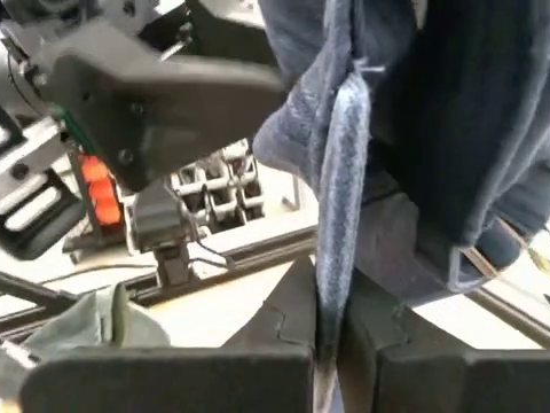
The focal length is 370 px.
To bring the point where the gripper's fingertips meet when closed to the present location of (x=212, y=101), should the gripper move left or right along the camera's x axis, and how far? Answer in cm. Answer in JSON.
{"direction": "left", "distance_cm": 3.3}

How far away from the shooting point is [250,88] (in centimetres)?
11.2

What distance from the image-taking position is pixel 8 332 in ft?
1.800

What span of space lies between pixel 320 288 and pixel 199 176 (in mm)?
2183

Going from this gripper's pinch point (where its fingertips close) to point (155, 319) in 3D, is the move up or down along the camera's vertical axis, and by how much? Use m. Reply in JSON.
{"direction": "down", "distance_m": 0.133}

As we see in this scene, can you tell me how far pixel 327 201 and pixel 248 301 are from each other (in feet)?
1.706

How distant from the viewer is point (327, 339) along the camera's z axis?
0.081 meters

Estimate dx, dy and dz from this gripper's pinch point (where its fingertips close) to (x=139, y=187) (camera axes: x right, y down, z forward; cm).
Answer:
(-6.7, -2.7, 4.1)

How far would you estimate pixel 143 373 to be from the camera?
3.6cm

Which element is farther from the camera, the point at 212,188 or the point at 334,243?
the point at 212,188

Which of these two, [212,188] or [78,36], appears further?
[212,188]

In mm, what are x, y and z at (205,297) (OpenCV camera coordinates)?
(-110, 145, 588)

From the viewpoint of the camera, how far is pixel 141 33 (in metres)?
0.163

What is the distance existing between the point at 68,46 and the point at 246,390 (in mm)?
129

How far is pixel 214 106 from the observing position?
4.74 inches

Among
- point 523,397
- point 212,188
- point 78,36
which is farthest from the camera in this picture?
point 212,188

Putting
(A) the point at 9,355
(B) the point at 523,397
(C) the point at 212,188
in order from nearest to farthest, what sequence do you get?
(B) the point at 523,397
(A) the point at 9,355
(C) the point at 212,188

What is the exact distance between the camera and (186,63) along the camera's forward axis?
119mm

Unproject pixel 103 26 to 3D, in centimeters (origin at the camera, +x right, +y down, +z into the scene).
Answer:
(-5.9, -6.2, 12.8)

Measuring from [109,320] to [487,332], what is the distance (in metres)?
0.489

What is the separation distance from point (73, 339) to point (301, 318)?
1.791ft

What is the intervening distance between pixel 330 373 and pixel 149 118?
0.346ft

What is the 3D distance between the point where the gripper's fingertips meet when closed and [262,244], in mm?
581

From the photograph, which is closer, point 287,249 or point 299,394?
point 299,394

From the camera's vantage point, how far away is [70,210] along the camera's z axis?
15.2 cm

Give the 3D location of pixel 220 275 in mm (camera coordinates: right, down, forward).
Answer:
(-90, 115, 616)

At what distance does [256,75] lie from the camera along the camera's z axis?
4.38 inches
